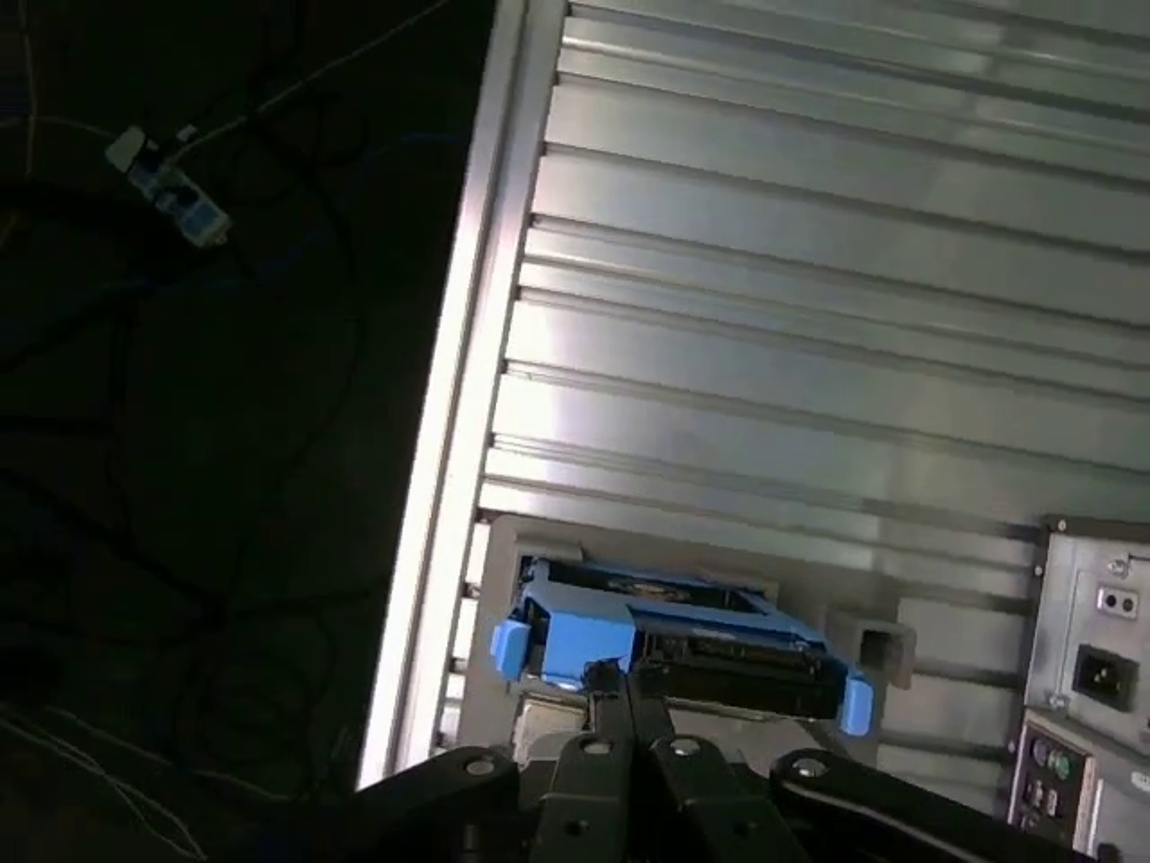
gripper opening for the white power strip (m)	0.07
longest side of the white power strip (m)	0.24
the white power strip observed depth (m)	1.15
